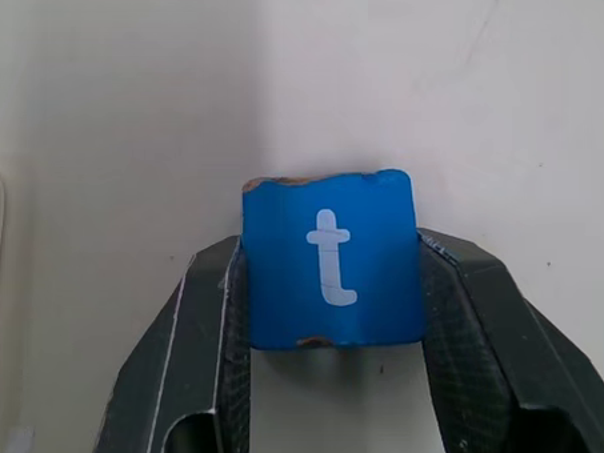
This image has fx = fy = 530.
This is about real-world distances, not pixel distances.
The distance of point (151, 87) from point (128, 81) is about 0.5 centimeters.
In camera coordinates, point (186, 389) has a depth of 6.1 centimeters.
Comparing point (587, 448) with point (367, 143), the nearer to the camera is point (587, 448).
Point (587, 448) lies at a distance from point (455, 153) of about 6.5 centimeters.
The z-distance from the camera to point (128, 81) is 10.9 centimeters.
